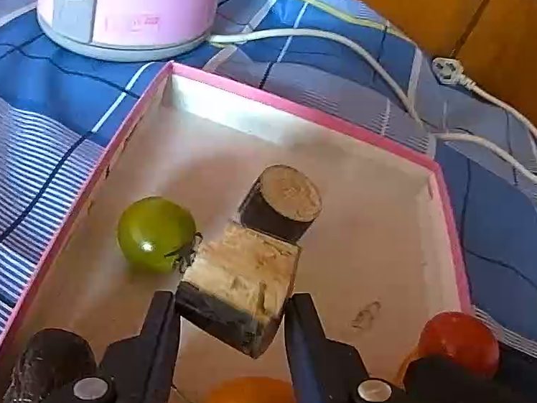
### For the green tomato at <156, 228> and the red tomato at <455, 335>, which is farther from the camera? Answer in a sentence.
The green tomato, it's more distant.

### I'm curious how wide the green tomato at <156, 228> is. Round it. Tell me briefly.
3 centimeters wide.

